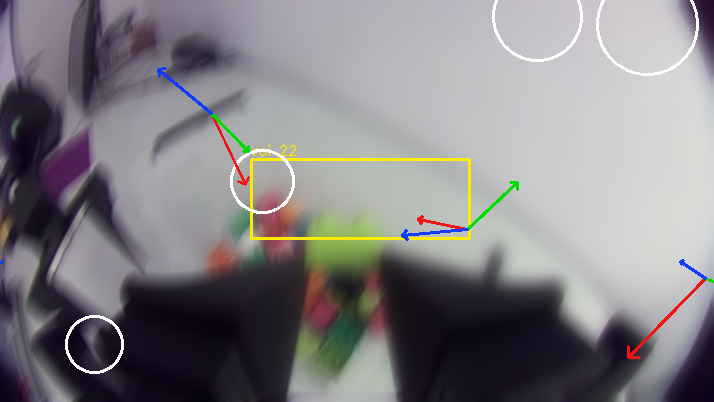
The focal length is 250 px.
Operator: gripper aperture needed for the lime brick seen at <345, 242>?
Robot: About 0.020 m
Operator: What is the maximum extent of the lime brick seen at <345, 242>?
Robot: About 0.032 m
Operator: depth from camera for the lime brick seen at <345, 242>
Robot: About 0.103 m
